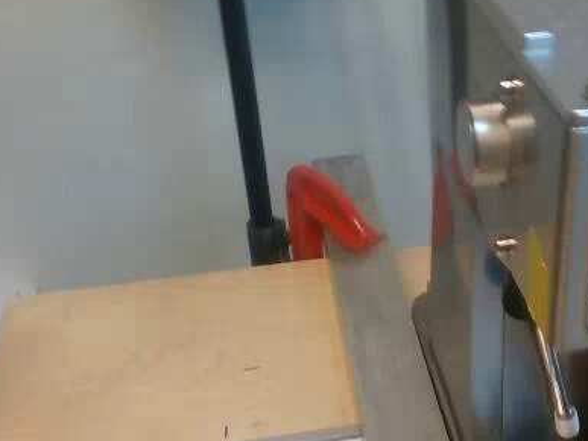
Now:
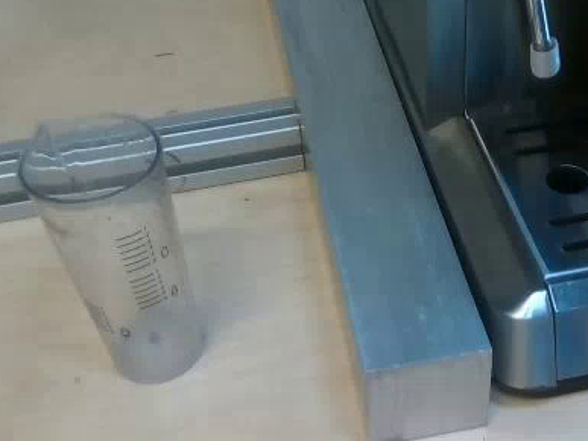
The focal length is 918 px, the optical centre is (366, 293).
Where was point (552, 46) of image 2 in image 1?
[572, 415]
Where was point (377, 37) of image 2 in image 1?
[430, 375]
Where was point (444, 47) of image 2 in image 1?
[485, 409]
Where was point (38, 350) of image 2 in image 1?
out of view
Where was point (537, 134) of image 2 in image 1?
out of view
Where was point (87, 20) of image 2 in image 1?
[189, 333]
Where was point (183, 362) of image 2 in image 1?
out of view
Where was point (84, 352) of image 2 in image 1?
out of view
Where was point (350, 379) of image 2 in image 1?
out of view
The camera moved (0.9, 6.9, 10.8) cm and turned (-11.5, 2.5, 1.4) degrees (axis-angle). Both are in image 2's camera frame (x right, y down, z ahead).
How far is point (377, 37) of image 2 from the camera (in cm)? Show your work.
In image 1: (430, 375)
Lens distortion: small
With the camera's turn undone = (430, 375) rotated by (11.5, -2.5, -1.4) degrees = (390, 189)
Disparity in y = 189 - 37 = 152 px
Pixels from centre = 189 - 293 = -104 px
Depth = (focal length · move down - pixels from centre · move ahead) / disparity = (918 · 6.9 - (-104) · 10.8) / 152 = (6334.2 - (-1123.2)) / 152 = 7457.4 / 152 = 49.1 cm
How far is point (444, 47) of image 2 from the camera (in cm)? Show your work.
In image 1: (485, 409)
Lens distortion: small
With the camera's turn undone = (485, 409) rotated by (11.5, -2.5, -1.4) degrees = (444, 221)
Disparity in y = 221 - 47 = 174 px
Pixels from centre = 221 - 293 = -72 px
Depth = (focal length · move down - pixels from centre · move ahead) / disparity = (918 · 6.9 - (-72) · 10.8) / 174 = (6334.2 - (-777.6)) / 174 = 7111.8 / 174 = 40.9 cm
